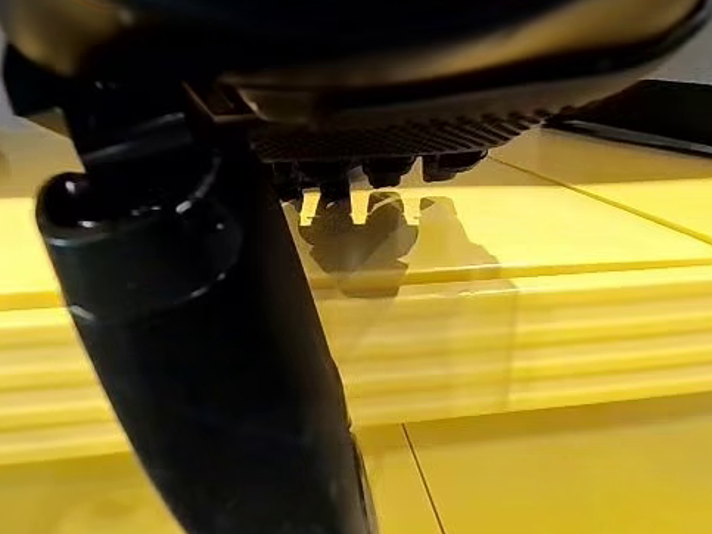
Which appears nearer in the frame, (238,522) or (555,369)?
(238,522)

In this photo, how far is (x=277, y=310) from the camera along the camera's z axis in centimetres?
6.9

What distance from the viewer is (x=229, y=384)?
6.6 centimetres

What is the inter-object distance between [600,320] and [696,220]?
78 millimetres

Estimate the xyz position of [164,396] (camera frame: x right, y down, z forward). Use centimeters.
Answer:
(-2.8, 1.9, 6.5)

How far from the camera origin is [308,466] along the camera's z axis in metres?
0.075

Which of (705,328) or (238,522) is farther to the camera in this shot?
(705,328)

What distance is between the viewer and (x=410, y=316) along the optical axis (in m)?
0.130

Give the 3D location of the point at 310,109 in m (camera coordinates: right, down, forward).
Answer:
(-0.006, -0.021, 0.060)

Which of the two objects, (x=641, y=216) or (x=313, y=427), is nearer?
(x=313, y=427)

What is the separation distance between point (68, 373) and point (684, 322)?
18.7 cm

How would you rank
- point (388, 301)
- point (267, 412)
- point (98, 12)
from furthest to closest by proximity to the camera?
point (388, 301)
point (267, 412)
point (98, 12)

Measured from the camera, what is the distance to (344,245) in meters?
0.146

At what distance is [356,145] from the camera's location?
0.240 feet

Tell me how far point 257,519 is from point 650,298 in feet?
0.428

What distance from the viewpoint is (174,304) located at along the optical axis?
6.1cm

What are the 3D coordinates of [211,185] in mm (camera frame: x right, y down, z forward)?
(-20, -11, 60)

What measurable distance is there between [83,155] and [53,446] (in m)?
0.112

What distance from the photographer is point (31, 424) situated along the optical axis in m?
0.124

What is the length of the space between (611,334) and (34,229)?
7.95 inches

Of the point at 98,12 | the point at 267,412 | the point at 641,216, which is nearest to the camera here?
the point at 98,12

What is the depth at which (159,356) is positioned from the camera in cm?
6.3

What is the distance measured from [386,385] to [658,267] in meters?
0.096
